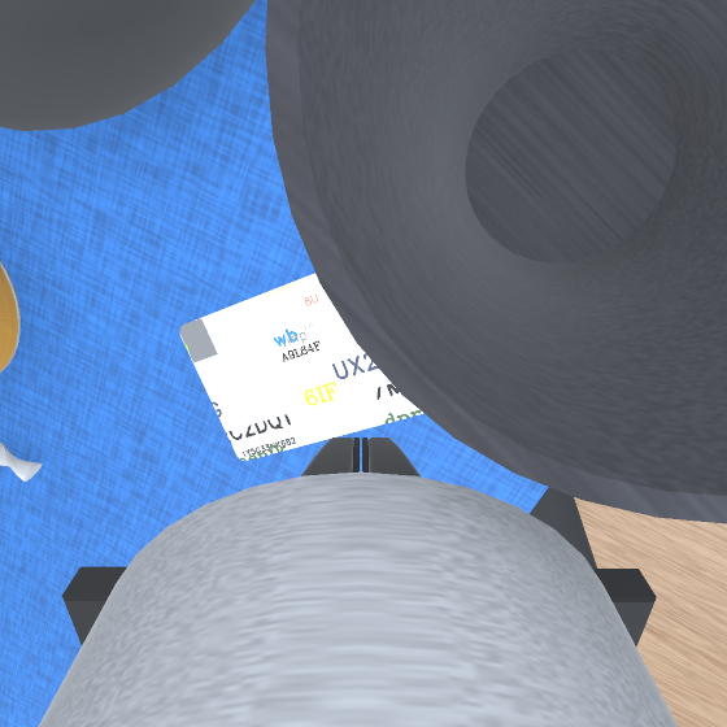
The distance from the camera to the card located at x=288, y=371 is 16.1cm.
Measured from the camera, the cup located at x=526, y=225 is 12.9cm away.
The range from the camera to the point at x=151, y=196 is 15.4cm.
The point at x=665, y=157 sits 11.7cm from the camera.
